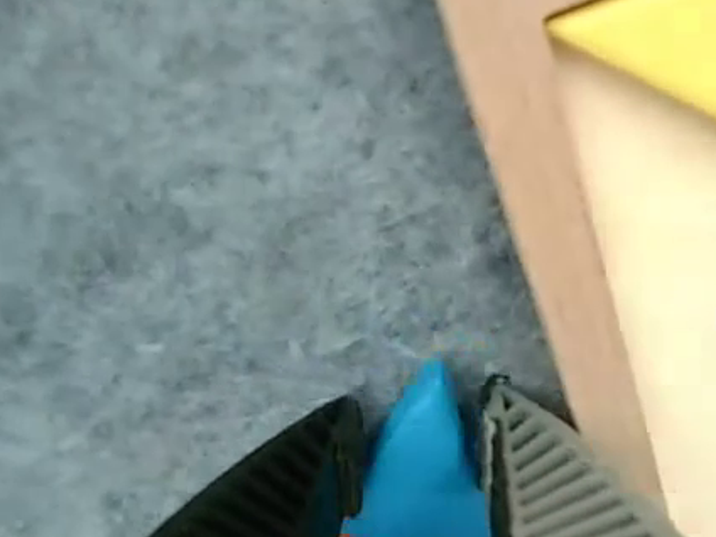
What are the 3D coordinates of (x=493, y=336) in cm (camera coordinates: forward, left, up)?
(11.3, -2.0, -1.0)

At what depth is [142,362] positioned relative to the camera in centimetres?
11.5

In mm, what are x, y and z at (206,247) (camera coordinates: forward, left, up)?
(105, 20, 3)

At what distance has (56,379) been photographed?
11.6 centimetres

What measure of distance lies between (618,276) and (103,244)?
0.230ft

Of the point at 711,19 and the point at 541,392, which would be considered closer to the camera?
the point at 711,19

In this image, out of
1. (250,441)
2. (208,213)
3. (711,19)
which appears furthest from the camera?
(250,441)

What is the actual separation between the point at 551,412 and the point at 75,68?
0.274 feet

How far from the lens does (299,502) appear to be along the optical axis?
0.101 meters

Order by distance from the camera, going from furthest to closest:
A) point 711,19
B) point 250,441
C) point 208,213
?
point 250,441
point 208,213
point 711,19

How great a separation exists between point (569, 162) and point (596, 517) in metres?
0.043

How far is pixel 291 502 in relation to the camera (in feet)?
0.330

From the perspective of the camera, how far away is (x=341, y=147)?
0.322ft

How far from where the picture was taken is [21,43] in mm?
92

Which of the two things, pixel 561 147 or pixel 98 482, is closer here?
pixel 561 147

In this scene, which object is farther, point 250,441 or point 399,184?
point 250,441

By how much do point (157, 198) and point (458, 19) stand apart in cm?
4.5

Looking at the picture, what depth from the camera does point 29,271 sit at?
0.107m

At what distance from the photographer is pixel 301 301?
0.110m

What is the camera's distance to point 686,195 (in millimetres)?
98

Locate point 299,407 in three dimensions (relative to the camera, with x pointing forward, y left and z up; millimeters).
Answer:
(119, 9, -22)

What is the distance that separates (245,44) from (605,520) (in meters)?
0.071

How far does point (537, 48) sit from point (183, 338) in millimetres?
64
